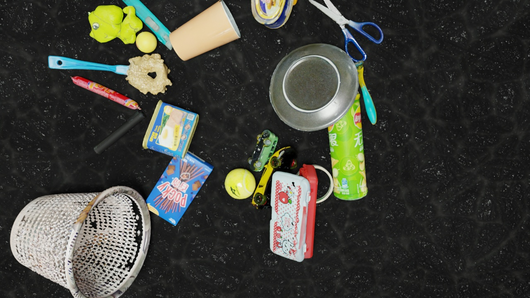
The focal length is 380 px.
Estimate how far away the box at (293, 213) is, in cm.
78.9
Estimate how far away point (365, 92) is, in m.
0.767
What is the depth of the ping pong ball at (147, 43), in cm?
75.4
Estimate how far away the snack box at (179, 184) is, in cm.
82.6
